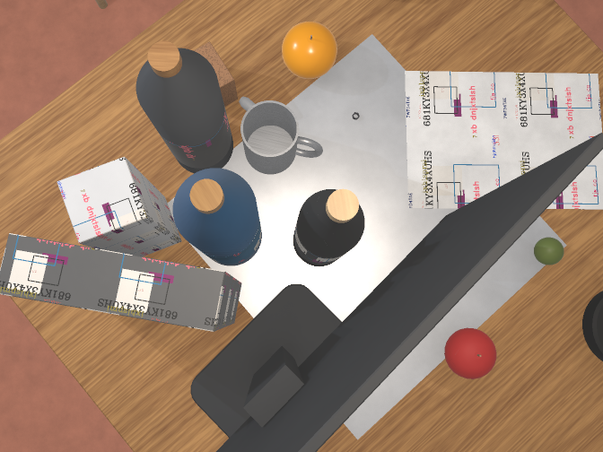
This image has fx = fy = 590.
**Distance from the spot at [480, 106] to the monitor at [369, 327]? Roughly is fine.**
0.50 m

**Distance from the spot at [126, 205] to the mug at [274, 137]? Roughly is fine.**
0.31 m

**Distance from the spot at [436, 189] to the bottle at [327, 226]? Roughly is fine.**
0.32 m

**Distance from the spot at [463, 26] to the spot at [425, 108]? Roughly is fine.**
0.14 m

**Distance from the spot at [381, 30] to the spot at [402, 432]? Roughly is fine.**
0.59 m

